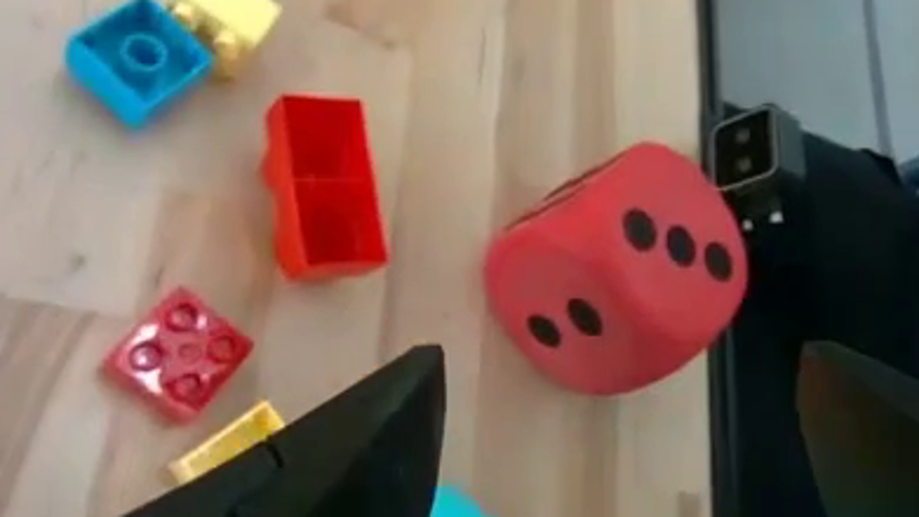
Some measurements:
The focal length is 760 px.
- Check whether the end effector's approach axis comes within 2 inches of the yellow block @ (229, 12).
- no
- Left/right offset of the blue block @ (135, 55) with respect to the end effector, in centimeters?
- About 15.7 centimeters to the left, I think.
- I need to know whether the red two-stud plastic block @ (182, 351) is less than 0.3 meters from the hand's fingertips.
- yes
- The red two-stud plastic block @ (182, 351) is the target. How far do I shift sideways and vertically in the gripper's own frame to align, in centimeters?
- You'd move 13.2 centimeters to the left and 6.1 centimeters down.
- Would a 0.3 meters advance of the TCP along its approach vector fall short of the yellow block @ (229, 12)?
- no
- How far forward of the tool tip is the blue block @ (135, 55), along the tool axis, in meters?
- 0.168 meters.
